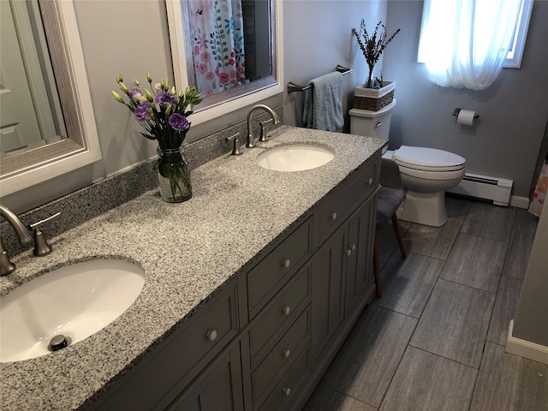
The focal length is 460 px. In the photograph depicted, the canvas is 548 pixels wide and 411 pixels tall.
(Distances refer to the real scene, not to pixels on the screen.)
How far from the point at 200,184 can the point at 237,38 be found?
0.65m

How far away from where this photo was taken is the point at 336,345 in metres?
1.96

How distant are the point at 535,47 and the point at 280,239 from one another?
2435mm

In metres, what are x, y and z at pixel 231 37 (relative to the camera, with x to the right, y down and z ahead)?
(-0.16, -0.65, 1.79)

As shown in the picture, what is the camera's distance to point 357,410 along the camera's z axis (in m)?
1.75

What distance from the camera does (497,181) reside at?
125 inches

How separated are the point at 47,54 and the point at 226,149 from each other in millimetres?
795

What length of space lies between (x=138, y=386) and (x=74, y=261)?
1.32ft

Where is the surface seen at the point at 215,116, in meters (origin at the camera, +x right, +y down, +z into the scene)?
(-0.22, -0.34, 1.74)

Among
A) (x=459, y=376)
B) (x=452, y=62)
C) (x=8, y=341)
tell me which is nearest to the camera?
(x=8, y=341)

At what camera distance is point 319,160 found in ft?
6.40

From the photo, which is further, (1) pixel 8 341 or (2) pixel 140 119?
(2) pixel 140 119

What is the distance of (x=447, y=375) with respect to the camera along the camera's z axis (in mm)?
1892

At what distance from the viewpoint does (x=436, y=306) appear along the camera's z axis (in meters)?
2.29

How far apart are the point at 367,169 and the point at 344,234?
11.7 inches

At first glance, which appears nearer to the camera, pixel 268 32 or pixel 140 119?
pixel 140 119

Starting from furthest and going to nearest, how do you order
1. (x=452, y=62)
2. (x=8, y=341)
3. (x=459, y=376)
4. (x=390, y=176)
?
(x=452, y=62), (x=390, y=176), (x=459, y=376), (x=8, y=341)

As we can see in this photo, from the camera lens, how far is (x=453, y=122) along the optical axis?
3.25 metres

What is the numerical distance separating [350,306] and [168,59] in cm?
129

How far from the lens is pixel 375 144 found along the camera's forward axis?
6.39 ft

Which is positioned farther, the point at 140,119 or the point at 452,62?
the point at 452,62

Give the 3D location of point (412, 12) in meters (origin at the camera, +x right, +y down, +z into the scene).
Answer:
(0.93, -1.30, 3.13)

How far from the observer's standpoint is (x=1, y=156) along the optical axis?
1.13 metres
